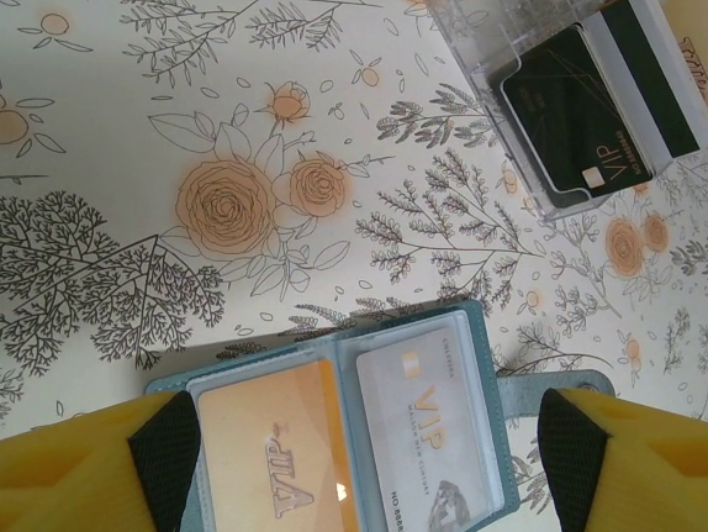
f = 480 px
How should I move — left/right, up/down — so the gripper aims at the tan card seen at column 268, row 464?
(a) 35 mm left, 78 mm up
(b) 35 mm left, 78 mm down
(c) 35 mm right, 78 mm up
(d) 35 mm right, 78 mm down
b
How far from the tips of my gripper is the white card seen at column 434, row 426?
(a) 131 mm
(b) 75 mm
a
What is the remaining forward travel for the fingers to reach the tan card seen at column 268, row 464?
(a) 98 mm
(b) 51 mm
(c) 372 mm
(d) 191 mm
b
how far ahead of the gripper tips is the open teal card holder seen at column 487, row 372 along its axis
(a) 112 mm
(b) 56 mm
a
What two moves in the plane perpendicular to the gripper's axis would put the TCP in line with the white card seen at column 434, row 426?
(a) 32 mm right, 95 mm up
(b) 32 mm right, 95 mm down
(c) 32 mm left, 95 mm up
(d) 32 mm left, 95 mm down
b
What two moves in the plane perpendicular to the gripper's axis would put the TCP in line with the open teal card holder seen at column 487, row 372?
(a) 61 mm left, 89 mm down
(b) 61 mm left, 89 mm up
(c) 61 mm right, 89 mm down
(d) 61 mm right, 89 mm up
c
